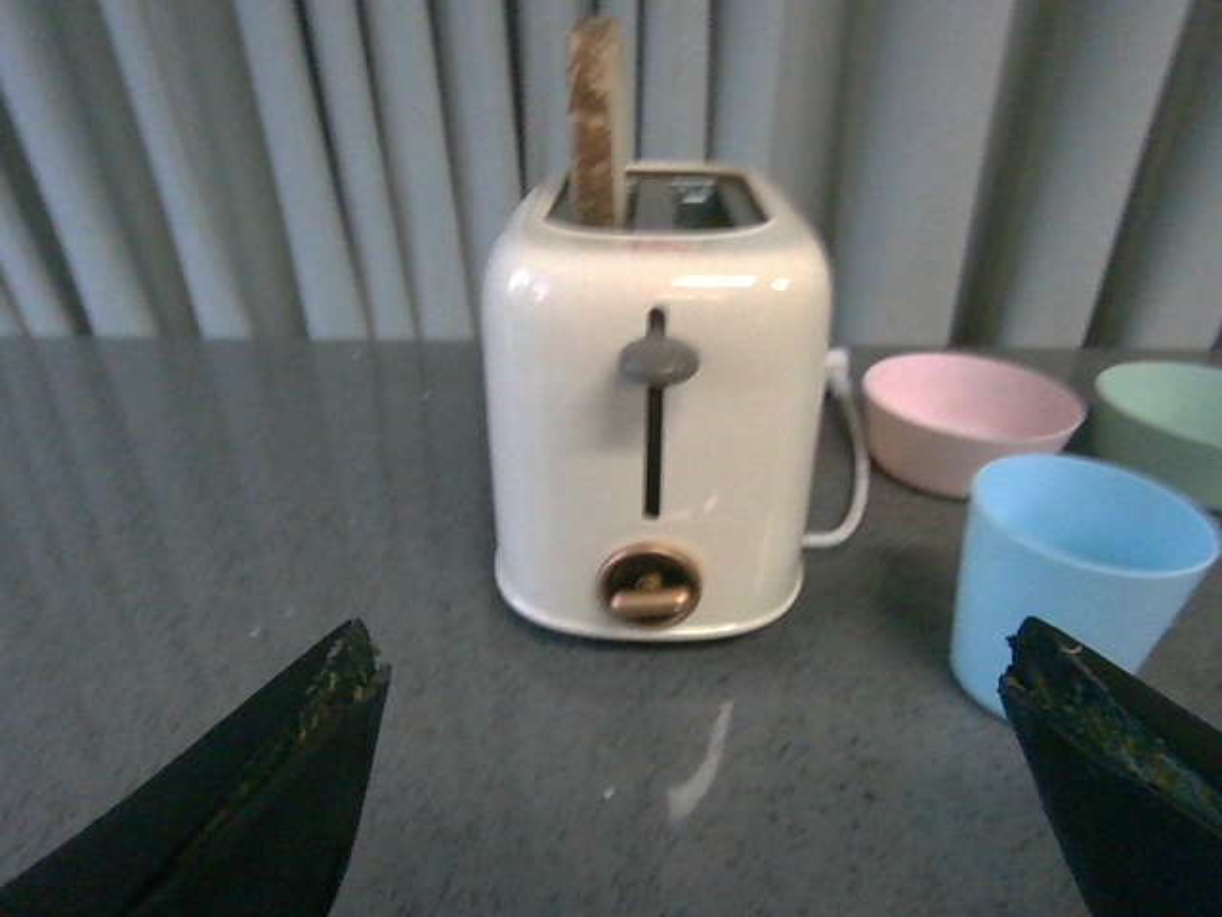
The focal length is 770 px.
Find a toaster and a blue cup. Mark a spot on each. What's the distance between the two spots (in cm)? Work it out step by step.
Toaster: pixel (655, 344), depth ≈ 22.6 cm
Blue cup: pixel (1089, 545), depth ≈ 29.9 cm
Difference in the image plane ≈ 18.8 cm
Depth difference = 29.9 - 22.6 = 7.3 cm
Total distance = √(difference in the image plane² + depth difference²) = √(18.8² + 7.3²) = 20.2 cm
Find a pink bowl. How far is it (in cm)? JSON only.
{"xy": [944, 411], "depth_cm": 48.8}
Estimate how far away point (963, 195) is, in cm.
56.5
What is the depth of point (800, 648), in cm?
31.9
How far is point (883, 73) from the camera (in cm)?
53.5
